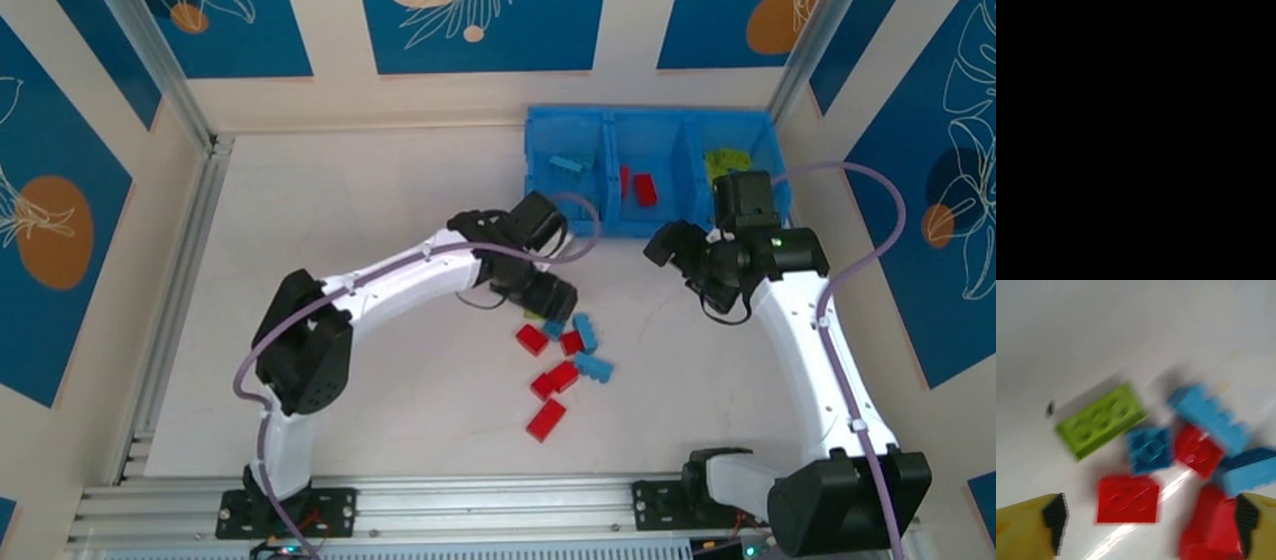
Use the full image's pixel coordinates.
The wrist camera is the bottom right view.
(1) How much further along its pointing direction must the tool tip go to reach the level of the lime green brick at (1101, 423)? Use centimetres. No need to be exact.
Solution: About 8 centimetres.
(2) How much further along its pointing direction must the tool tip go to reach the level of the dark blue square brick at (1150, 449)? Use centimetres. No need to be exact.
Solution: About 8 centimetres.
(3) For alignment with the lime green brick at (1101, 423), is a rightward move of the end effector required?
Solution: No.
